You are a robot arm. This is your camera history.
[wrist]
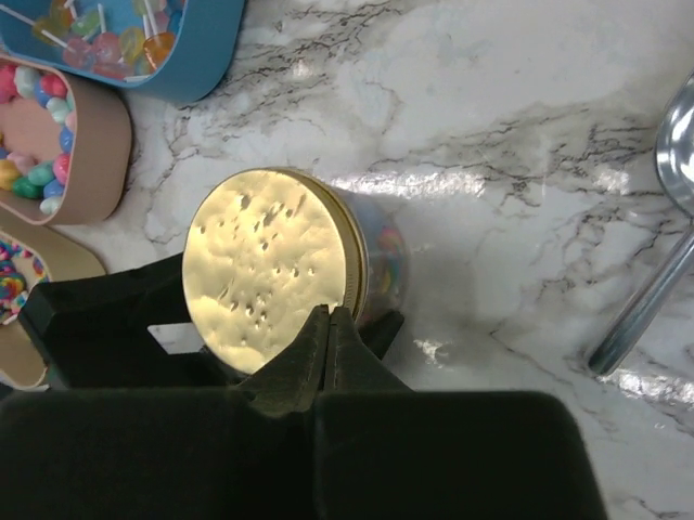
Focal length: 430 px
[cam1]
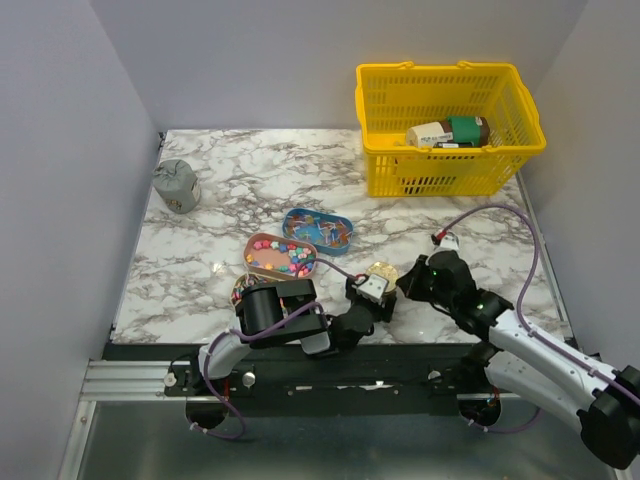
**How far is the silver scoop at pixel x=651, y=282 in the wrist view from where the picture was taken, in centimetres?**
Approximately 14.5 centimeters.

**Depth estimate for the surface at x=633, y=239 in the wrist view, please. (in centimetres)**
Approximately 16.5 centimeters.

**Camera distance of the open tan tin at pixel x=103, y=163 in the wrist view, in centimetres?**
Approximately 27.4 centimeters.

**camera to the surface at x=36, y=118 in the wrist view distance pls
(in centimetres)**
Approximately 33.9 centimeters.

